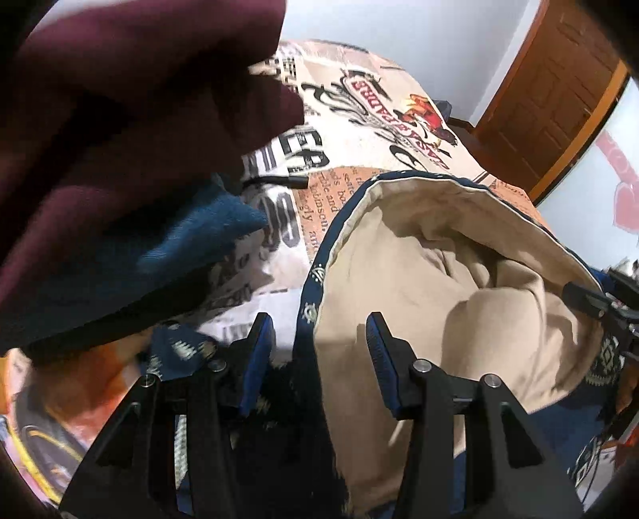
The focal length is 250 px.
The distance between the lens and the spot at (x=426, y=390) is 0.062 metres.
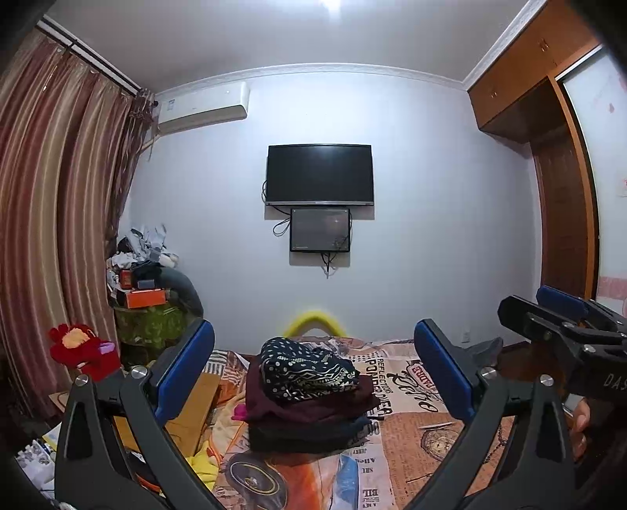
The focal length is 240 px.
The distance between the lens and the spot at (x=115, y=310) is 1.179 metres.
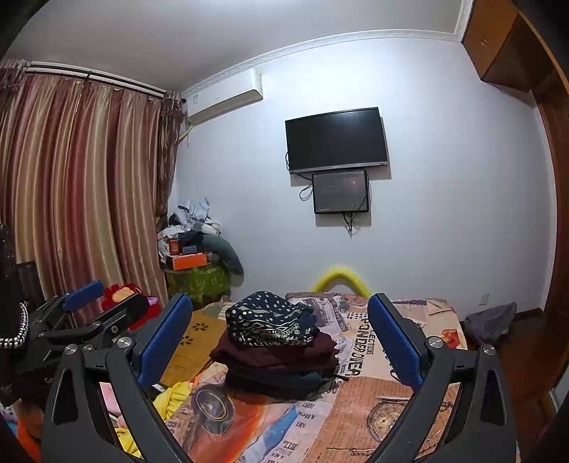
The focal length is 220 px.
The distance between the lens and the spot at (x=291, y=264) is 1.715 metres.
